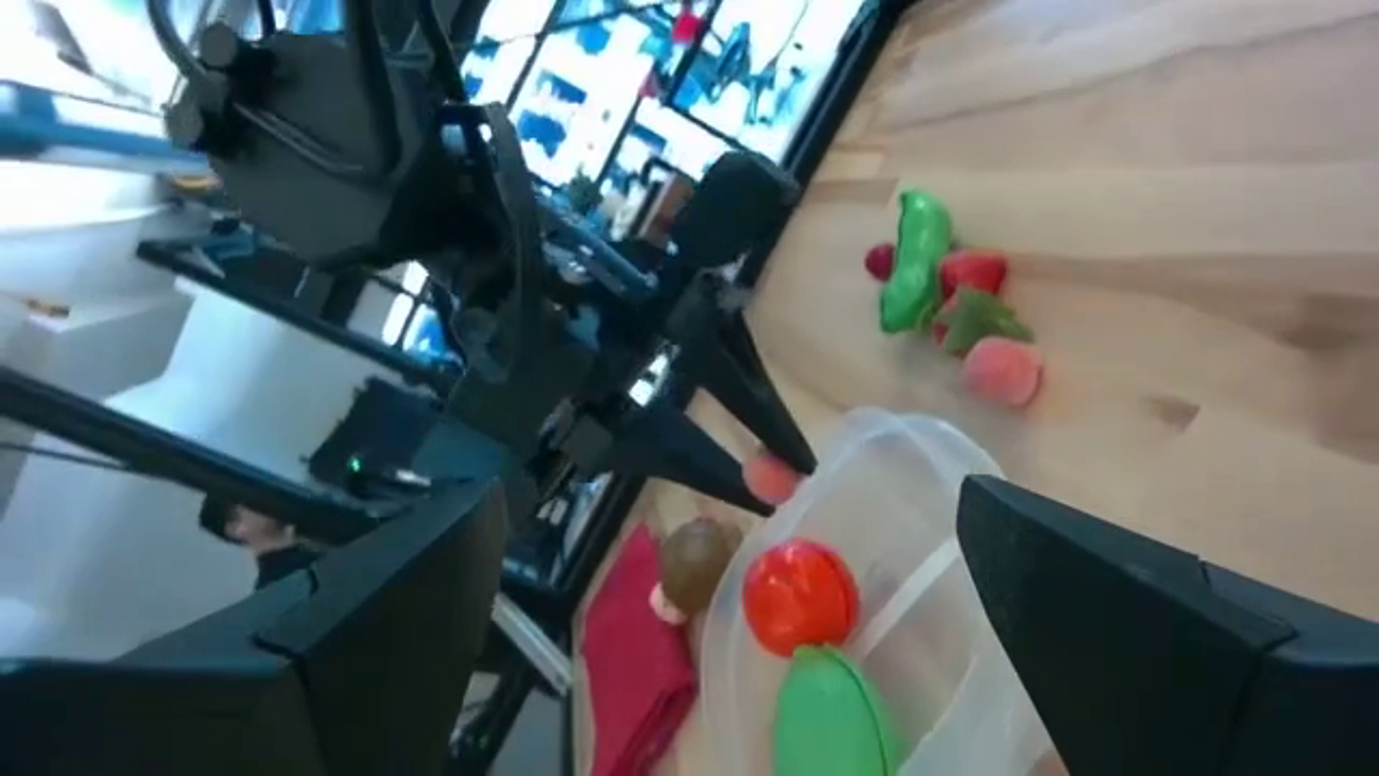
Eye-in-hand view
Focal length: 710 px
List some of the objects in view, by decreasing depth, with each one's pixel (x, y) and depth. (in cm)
- red cloth: [641, 667]; 51.5 cm
- brown round toy: [692, 559]; 46.6 cm
- green toy vegetable: [910, 298]; 38.6 cm
- red toy strawberry: [983, 270]; 35.1 cm
- clear plastic container: [884, 490]; 32.9 cm
- green toy vegetable: [974, 315]; 32.3 cm
- red toy tomato: [798, 591]; 31.5 cm
- green toy peapod: [830, 721]; 26.0 cm

